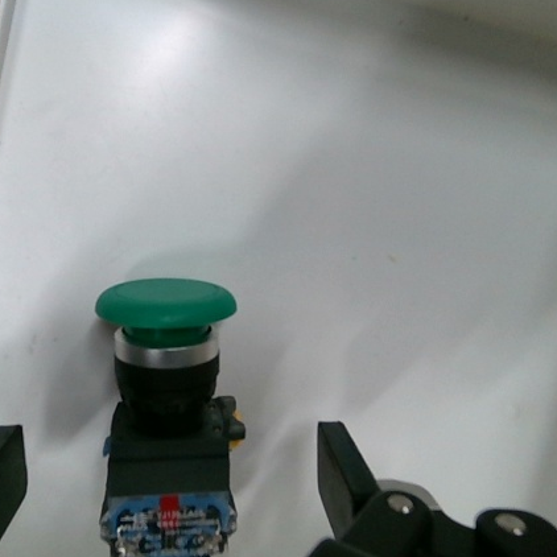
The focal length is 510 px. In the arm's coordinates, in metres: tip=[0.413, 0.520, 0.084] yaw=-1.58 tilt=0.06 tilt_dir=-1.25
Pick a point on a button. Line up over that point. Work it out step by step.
Button: pixel (165, 419)
Where the gripper would land: (171, 434)
Offset right in the picture ≈ -0.002 m
Offset up in the picture ≈ 0.005 m
Picture right, in the arm's axes = (cos(yaw), sin(yaw)) = (cos(-1.58), sin(-1.58)) = (-0.009, -1.000)
Picture up, in the arm's axes = (-sin(yaw), cos(yaw)) = (1.000, -0.009)
Move = offset right × picture right + offset up × picture up = -0.002 × (-0.009, -1.000) + 0.005 × (1.000, -0.009) = (0.005, 0.002) m
New position = tip + move = (0.413, 0.520) + (0.005, 0.002) = (0.418, 0.522) m
Length of the move = √(0.005² + 0.002²) = 0.005 m
Lined up already (within 0.02 m)? 0.005 < 0.02, so yes
